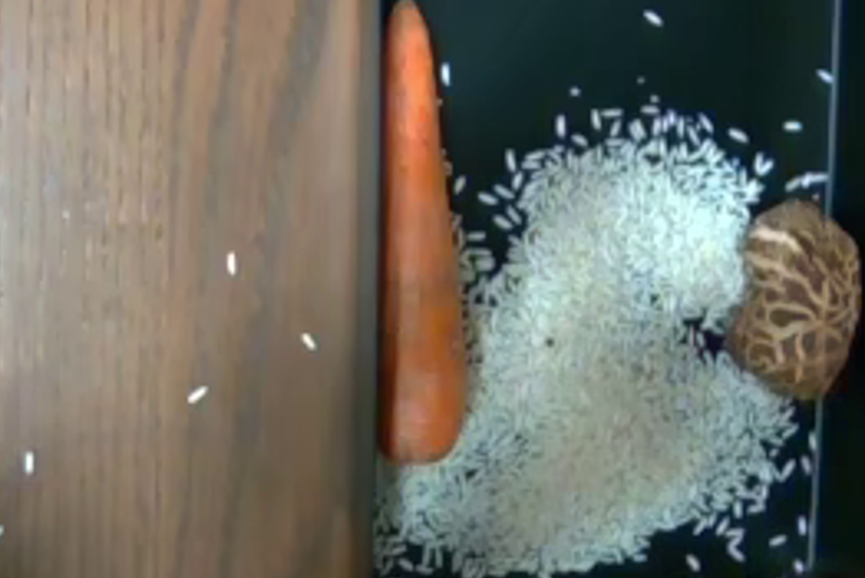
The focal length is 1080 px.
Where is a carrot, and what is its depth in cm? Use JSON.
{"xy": [424, 318], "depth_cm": 30.9}
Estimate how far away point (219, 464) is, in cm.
32.8
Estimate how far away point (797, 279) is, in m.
0.336
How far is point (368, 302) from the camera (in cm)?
31.2
